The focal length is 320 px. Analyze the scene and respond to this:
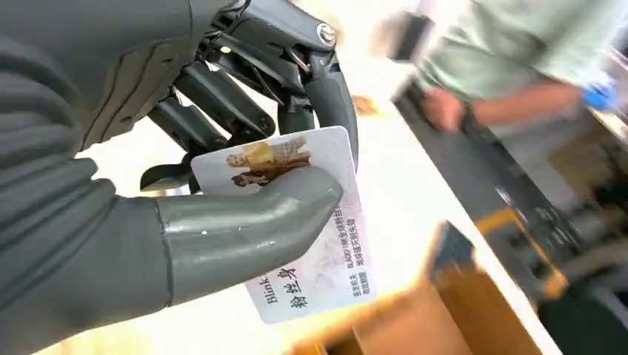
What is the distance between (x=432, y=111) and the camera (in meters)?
0.857

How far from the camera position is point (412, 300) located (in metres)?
0.328

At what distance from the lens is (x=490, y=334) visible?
0.303 metres

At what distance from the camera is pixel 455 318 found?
331 mm

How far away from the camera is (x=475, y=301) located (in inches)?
12.33
